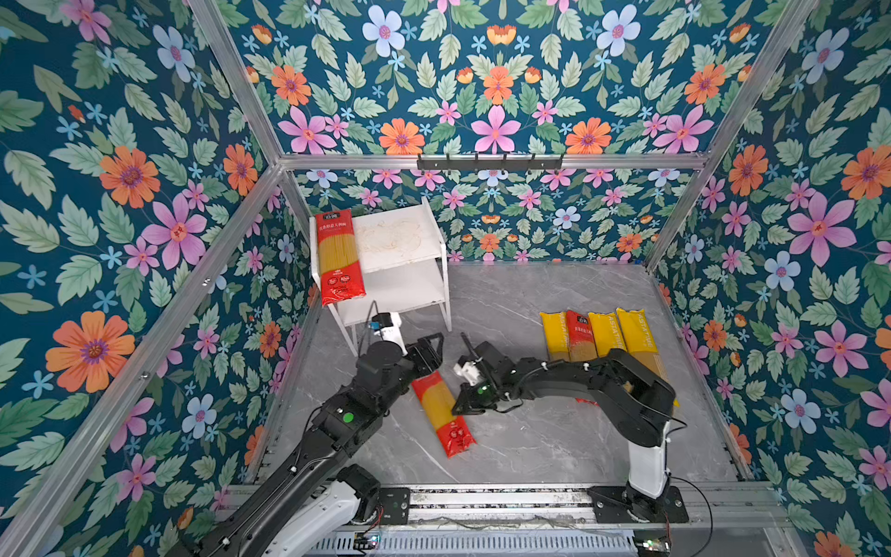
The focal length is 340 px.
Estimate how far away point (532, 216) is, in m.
1.120
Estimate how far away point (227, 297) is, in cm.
79.4
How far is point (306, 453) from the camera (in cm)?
48.1
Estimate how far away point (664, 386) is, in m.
0.528
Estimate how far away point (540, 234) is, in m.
1.180
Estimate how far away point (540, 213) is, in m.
1.110
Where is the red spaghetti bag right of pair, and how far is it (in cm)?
(340, 272), 72.1 cm
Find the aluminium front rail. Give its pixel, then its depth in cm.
(572, 505), 76.5 cm
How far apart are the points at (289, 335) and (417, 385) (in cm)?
45.9
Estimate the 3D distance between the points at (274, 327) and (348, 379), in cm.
26.8
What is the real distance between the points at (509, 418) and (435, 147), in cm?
75.9
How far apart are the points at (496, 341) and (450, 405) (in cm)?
25.8
